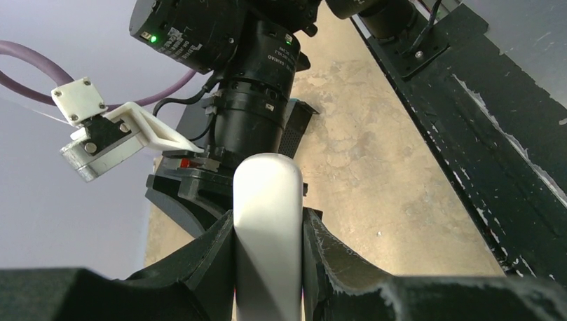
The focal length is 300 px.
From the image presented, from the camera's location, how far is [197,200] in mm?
166

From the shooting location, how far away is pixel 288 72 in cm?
22.8

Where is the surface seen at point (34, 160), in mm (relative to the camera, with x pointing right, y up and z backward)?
(-595, 1, -721)

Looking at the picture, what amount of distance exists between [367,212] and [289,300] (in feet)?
0.920

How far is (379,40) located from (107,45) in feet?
1.952

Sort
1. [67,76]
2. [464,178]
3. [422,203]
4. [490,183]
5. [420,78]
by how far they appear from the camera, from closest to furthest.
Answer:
1. [67,76]
2. [490,183]
3. [464,178]
4. [422,203]
5. [420,78]

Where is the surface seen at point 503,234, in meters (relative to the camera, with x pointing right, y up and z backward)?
(0.204, -0.068, -0.272)

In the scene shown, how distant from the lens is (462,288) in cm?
3.2

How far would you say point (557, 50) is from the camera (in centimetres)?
29.6

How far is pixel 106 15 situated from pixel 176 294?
0.751m

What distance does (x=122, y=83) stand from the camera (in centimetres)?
76.7

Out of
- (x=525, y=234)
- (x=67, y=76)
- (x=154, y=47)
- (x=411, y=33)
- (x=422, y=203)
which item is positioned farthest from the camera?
(x=411, y=33)

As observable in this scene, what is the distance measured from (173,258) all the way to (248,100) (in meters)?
0.144

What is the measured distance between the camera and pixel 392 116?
1.340ft

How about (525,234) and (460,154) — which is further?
(460,154)

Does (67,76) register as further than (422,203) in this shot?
No

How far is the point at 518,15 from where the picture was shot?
0.336m

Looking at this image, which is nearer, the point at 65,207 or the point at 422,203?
the point at 422,203

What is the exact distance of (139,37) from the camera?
182mm

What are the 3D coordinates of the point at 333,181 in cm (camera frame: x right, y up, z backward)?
(7.3, -3.1, -43.6)

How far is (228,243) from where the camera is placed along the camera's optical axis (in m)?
0.111

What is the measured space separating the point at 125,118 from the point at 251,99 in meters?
0.081

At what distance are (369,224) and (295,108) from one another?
22.7 cm
